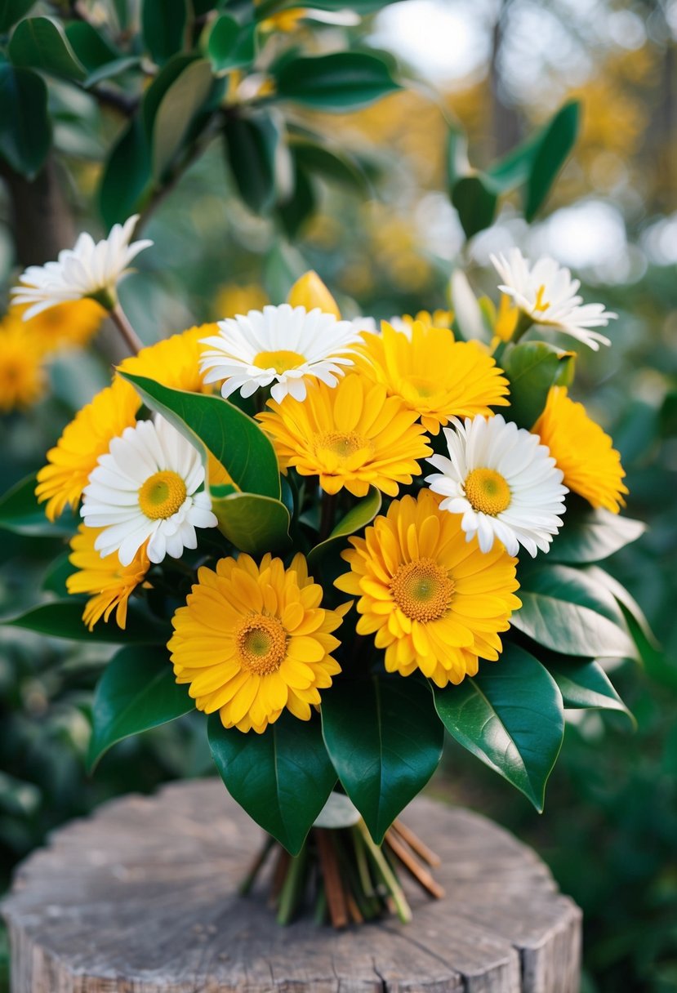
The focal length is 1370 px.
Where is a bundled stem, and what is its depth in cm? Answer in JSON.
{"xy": [345, 874], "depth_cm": 75.1}
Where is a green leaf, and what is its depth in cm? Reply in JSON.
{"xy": [509, 719], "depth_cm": 61.9}
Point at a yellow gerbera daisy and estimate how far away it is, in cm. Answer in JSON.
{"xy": [429, 591], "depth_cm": 60.9}
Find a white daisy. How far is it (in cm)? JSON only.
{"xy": [278, 352], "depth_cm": 63.4}
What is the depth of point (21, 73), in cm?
76.0
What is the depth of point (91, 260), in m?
0.675
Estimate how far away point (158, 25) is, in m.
0.791
